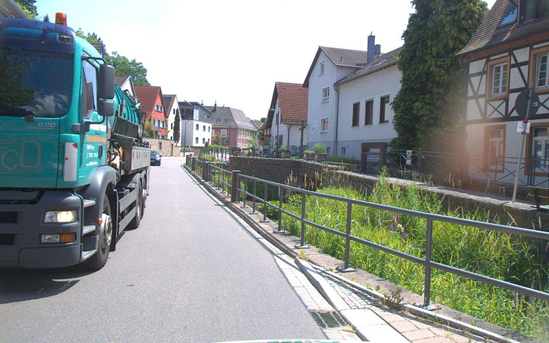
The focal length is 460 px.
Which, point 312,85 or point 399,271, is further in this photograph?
point 312,85

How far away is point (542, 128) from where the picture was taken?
1743cm

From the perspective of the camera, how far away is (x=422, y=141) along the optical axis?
24.5 m

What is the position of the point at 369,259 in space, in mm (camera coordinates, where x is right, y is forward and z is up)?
(1375, 7049, -1318)

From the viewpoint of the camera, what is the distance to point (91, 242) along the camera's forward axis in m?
5.82

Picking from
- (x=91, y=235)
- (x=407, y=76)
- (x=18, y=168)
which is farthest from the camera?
(x=407, y=76)

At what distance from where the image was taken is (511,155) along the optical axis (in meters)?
18.6

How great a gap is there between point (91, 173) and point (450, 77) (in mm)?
21240

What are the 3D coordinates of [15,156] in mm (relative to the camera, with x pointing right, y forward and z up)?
(-3065, 5360, 131)

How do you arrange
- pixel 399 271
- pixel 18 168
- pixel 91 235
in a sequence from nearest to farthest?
pixel 18 168 < pixel 91 235 < pixel 399 271

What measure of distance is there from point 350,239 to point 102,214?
340 centimetres

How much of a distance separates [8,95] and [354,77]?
31.0 metres

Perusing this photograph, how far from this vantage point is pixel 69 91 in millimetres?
6371

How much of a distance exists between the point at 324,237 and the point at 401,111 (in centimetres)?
1868

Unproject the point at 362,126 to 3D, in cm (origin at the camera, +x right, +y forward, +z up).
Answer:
(634, 3493, 307)

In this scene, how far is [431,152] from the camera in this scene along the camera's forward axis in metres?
23.7

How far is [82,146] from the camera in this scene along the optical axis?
18.2 ft

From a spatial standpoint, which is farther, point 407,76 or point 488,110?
point 407,76

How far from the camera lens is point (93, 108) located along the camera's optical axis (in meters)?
6.70

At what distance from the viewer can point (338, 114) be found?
40.0 m

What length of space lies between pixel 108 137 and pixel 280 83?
52.7 m

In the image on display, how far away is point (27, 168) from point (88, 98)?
3.47ft

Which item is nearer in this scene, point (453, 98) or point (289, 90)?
point (453, 98)
